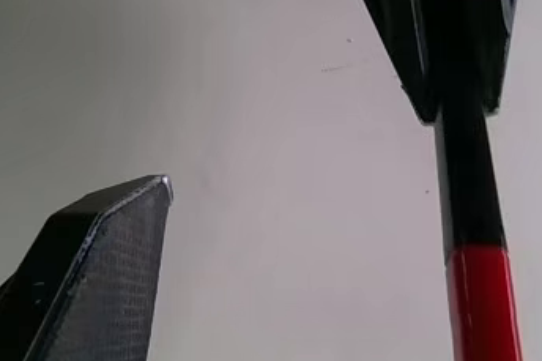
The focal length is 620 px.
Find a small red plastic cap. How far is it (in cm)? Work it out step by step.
Pixel: (479, 287)
Edges: (455, 356), (521, 350)
Size in the image = √((521 − 455)² + (356 − 350)²) = 66 px
Real size ≈ 1.1 cm
Distance = focal length × real size ÷ size in the image = 620 × 1.1 ÷ 66 = 10.3 cm
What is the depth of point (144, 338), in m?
0.089
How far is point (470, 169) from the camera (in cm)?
12.2
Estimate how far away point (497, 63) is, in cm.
12.8
